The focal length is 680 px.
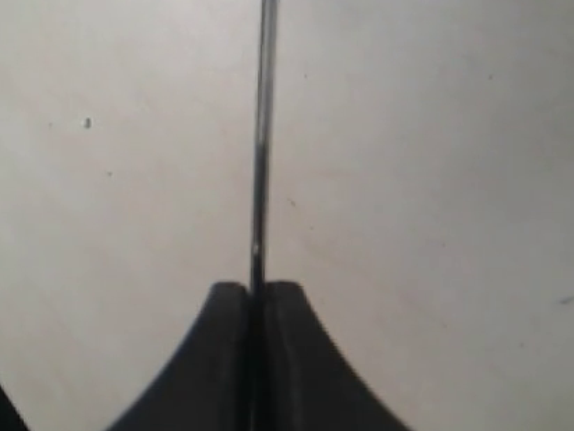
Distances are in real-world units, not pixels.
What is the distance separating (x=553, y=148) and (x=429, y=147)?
3.1cm

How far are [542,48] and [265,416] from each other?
0.390ft

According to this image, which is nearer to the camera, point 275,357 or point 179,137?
point 275,357

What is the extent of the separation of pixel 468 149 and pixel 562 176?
23mm

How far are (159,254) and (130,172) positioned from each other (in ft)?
0.107

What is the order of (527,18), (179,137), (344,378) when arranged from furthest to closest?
(179,137), (527,18), (344,378)

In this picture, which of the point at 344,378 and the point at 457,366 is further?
the point at 457,366

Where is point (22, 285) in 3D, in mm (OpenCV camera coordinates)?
(-105, 27, 274)

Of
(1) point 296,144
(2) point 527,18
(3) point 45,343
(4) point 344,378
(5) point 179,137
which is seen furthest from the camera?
(3) point 45,343

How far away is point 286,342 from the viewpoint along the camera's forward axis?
9.6 cm

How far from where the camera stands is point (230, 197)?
22.1cm

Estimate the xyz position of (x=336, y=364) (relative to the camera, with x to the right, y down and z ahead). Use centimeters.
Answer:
(0.6, 1.9, 9.2)

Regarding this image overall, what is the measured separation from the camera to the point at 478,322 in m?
0.179

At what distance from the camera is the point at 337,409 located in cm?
8.1

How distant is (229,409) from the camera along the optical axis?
80mm

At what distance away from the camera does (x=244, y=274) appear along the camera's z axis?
21.7 centimetres

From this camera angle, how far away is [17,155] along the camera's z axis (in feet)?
0.915

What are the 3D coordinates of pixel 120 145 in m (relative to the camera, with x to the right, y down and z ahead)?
(-0.061, -0.025, 0.248)

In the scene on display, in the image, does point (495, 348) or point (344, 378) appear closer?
point (344, 378)

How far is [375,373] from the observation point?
194mm

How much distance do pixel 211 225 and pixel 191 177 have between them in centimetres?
1.8

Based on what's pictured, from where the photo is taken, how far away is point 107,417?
0.808ft

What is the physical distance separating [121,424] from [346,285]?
5.02 inches
